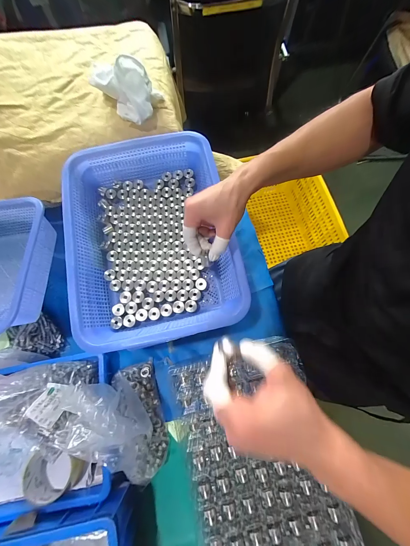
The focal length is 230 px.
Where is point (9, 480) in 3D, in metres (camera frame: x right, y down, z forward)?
(-0.359, 0.381, 0.416)

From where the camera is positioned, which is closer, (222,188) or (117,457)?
(222,188)

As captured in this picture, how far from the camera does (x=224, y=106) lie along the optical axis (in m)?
1.197

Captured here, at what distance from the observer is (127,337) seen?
1.265ft

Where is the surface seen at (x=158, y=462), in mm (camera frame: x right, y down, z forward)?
(-90, 367, 437)

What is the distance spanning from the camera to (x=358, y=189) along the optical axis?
3.782ft

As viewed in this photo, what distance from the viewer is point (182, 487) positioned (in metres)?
0.429

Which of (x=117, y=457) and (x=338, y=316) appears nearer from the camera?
(x=338, y=316)

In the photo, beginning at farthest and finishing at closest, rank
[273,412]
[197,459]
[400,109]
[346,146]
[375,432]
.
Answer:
1. [375,432]
2. [197,459]
3. [346,146]
4. [400,109]
5. [273,412]

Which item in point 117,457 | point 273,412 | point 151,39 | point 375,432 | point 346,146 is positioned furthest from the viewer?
point 151,39

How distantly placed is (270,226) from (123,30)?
2.725 feet

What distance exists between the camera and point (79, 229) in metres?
0.396

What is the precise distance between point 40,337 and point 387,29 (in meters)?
2.117

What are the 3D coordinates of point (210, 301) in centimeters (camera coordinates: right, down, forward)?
(1.1, 5.4, 42.4)

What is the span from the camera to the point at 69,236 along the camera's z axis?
0.377 metres

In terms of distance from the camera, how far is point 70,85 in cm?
52.0

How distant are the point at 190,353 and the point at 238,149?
4.928 ft

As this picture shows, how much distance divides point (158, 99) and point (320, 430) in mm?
632

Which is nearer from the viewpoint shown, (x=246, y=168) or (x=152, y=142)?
(x=246, y=168)

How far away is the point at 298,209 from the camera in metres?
1.048

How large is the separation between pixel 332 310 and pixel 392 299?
83 mm

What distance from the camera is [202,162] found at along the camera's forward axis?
0.435 m

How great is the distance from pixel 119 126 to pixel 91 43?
0.933 feet
